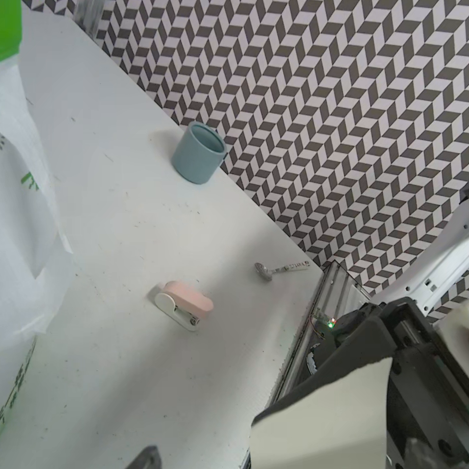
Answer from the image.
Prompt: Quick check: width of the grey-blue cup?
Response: 7.7 centimetres

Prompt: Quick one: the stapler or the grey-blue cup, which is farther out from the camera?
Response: the grey-blue cup

